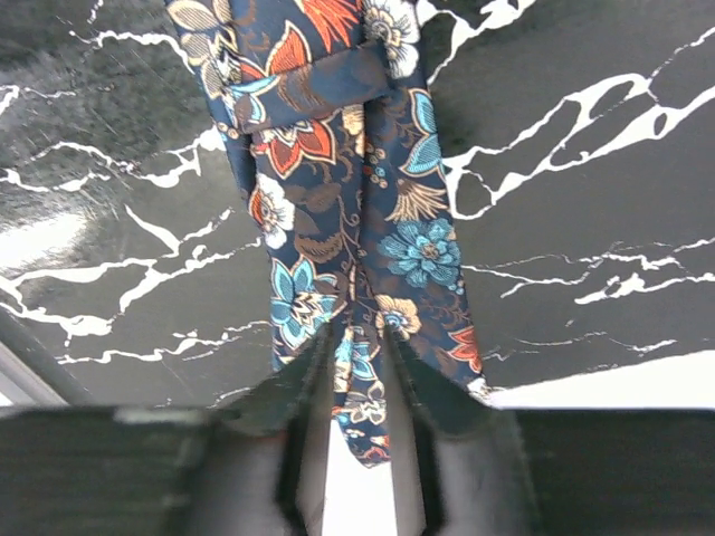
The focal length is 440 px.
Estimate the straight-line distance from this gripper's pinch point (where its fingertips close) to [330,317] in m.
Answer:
0.021

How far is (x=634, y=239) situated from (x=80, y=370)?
0.808ft

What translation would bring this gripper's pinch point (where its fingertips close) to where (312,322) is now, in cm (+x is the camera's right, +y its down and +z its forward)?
(-1.7, -0.1, 1.8)

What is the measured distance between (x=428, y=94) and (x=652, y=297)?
130 mm

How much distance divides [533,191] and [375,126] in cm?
6.1

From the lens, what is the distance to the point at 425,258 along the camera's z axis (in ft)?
0.536

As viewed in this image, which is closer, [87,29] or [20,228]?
[87,29]

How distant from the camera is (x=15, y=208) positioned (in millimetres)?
154

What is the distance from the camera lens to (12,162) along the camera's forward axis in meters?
0.144

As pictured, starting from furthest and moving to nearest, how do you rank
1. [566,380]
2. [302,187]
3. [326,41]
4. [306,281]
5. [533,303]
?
[566,380] > [533,303] > [306,281] > [302,187] > [326,41]

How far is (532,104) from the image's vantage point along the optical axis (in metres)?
0.134

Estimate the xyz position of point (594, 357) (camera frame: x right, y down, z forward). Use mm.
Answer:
(108, 40, 202)

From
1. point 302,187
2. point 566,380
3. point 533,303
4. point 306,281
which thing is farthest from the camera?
point 566,380

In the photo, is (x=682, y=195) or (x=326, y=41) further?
(x=682, y=195)

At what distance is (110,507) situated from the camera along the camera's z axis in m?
0.030

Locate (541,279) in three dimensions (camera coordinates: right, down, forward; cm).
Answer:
(7.2, 0.3, 17.4)

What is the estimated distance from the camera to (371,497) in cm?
25.5

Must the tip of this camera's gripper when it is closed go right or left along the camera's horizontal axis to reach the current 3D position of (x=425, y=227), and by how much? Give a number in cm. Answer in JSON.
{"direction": "right", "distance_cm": 2.4}

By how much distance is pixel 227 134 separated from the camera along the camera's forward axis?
0.127 m

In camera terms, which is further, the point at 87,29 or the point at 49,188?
the point at 49,188

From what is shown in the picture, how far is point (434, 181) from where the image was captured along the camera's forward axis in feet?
0.474

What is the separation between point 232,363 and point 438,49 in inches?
6.09

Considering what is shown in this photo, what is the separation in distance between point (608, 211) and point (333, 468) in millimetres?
208

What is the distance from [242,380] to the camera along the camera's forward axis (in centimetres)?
20.9

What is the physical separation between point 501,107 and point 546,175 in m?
0.030

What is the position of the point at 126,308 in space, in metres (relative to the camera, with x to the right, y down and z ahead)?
(-0.099, 0.015, 0.182)

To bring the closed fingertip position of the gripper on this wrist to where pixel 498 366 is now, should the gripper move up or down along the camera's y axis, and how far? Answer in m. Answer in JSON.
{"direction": "down", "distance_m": 0.025}
